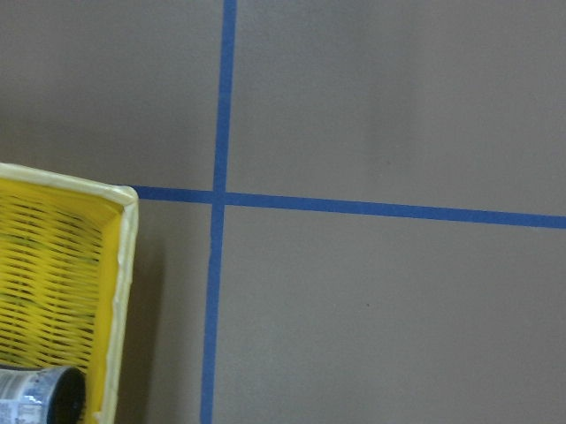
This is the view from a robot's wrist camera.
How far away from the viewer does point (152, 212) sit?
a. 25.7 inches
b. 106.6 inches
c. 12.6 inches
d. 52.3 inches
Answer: c.
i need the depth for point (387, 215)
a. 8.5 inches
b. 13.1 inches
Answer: b.
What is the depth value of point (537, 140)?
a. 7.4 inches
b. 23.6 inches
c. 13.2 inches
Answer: c.
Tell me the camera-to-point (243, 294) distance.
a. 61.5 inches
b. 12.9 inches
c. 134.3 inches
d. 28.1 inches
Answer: b.
